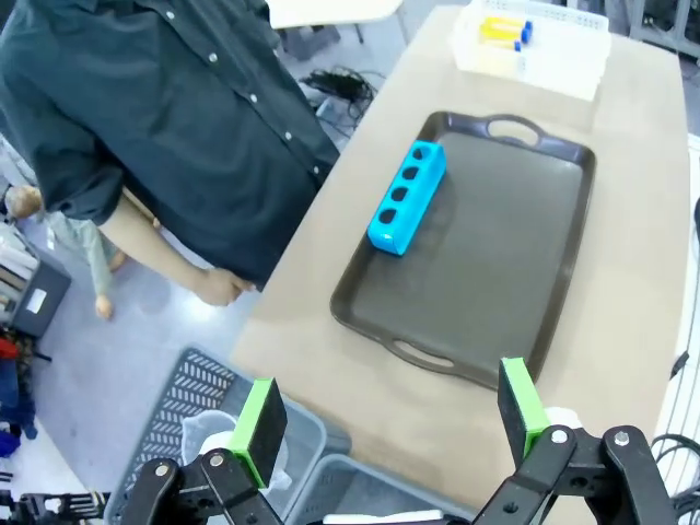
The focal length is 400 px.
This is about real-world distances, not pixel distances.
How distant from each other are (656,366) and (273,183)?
2.222 feet

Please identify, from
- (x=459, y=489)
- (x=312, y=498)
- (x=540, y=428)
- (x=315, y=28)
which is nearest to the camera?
(x=540, y=428)

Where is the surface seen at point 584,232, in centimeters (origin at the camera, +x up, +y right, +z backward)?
(5.2, 33.3, -49.9)

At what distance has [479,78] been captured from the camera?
0.673m

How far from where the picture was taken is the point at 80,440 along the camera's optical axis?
1.702m

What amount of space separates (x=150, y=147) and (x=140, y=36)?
17.2cm

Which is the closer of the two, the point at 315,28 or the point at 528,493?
the point at 528,493

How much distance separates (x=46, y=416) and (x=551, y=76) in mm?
2903

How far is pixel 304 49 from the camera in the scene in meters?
2.416

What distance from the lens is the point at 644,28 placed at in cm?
148.3

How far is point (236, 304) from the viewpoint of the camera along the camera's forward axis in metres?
1.756

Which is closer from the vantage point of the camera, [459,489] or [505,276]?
[459,489]

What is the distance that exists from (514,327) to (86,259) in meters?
2.411

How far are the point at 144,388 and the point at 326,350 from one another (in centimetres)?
160.4

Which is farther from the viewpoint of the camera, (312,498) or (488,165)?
(488,165)

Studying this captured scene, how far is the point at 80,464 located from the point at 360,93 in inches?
102.42

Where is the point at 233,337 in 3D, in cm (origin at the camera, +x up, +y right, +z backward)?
(-30.4, -52.2, -168.5)

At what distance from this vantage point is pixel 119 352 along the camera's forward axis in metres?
1.860

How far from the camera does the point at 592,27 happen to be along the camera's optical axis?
0.615 meters

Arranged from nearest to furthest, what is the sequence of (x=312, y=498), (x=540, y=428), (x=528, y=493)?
(x=528, y=493)
(x=540, y=428)
(x=312, y=498)

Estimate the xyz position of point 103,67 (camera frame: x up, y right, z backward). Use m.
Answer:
(0.279, -0.344, -0.423)

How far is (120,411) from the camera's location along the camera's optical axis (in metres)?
1.700

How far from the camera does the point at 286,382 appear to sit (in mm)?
540
